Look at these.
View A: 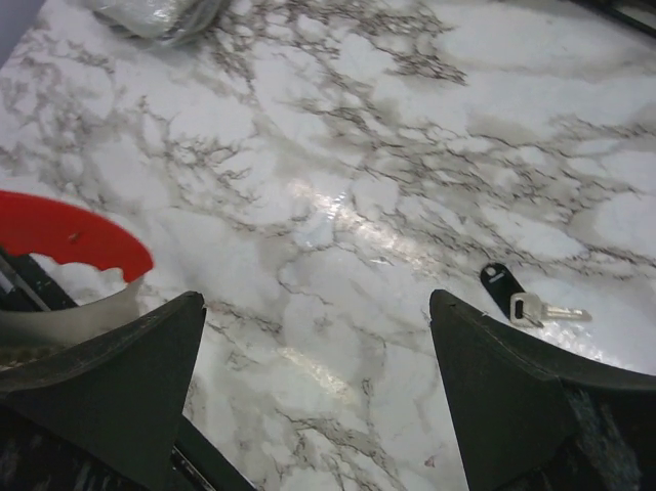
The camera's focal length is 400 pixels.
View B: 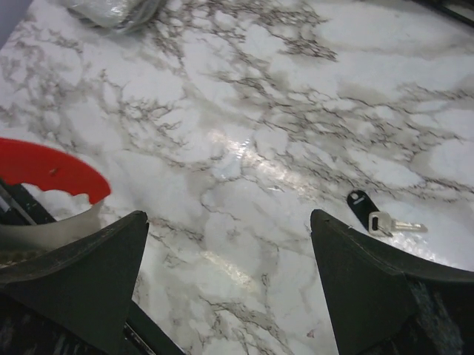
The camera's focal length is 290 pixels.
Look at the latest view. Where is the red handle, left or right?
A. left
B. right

A

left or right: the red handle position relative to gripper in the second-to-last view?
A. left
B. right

A

